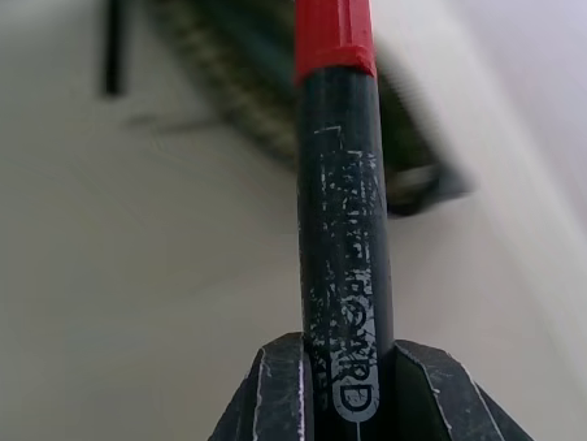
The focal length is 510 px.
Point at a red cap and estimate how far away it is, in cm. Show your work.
Pixel: (335, 25)
Endpoints: (295, 34), (371, 30)
Apparent span = sqrt((371 - 295)^2 + (34 - 30)^2) = 76 px
True span ≈ 1.6 cm
Depth = focal length * true span / apparent span = 510 * 1.6 / 76 = 10.7 cm
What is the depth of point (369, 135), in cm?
10.1
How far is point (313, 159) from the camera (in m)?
0.10
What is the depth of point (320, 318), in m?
0.09
